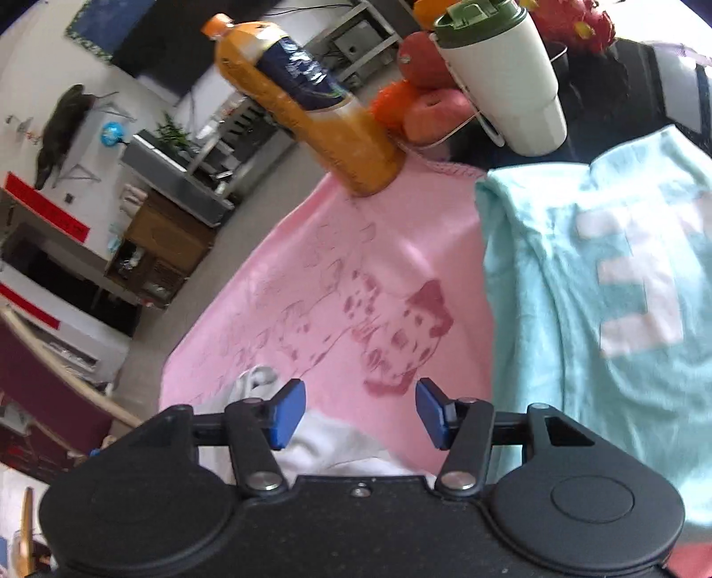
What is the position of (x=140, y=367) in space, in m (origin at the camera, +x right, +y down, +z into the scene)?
(-1.815, 0.495, 2.215)

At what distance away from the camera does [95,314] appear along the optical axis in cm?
279.4

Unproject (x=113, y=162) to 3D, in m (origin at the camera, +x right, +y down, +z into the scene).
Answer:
(-1.787, -1.035, 1.685)

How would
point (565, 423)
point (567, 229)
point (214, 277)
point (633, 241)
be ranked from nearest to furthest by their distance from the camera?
point (565, 423) → point (633, 241) → point (567, 229) → point (214, 277)

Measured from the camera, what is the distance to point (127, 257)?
1.97m

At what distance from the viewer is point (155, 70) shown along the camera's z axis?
139.3 centimetres

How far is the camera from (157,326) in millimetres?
2285

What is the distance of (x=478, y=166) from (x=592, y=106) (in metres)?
0.15

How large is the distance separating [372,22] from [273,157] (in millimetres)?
1135

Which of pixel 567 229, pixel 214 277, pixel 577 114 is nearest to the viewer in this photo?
pixel 567 229

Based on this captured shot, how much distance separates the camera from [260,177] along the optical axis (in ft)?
6.92

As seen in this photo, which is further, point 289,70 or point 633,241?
point 289,70

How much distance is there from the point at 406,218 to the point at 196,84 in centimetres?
216.6

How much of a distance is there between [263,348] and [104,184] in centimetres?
247.7

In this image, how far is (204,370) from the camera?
1.521ft

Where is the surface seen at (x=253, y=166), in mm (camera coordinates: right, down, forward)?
(-745, -958, 2019)

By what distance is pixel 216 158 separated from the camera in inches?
75.42

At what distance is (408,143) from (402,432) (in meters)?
0.29

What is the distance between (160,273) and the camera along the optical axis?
83.14 inches

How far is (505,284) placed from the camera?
177mm

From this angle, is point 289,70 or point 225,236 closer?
point 289,70

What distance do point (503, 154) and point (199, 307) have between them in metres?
1.83

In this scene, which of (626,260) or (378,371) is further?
(378,371)
